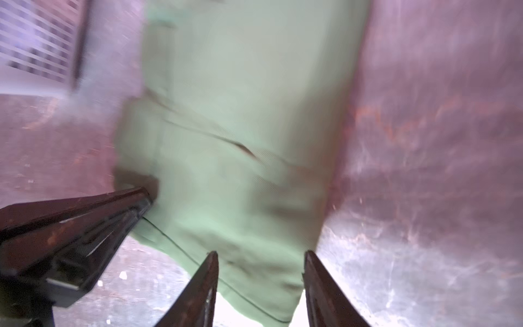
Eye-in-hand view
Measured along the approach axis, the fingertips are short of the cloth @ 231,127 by 72mm.
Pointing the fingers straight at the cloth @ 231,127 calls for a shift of 22mm left and 46mm up.
